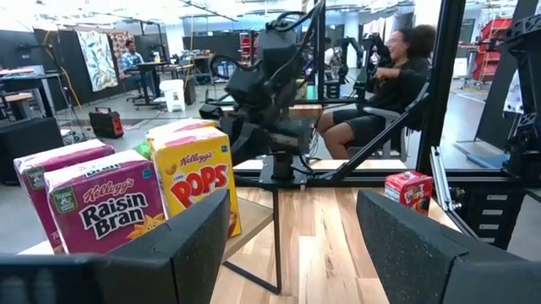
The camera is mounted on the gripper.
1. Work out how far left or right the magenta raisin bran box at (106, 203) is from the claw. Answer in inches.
left 5.5 in
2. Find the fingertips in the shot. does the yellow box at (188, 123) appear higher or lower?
higher
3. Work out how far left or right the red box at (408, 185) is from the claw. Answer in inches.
right 8.9 in
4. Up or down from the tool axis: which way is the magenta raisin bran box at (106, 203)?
down
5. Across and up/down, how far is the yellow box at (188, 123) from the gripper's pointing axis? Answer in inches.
left 4.4 in, down 0.9 in
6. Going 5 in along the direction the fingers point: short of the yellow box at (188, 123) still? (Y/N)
Y
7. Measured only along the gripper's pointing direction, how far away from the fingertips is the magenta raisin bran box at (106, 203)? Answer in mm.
87 mm
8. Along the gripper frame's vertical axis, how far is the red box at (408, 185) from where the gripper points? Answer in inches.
down 6.2 in
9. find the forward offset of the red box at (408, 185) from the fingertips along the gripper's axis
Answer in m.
0.334 m
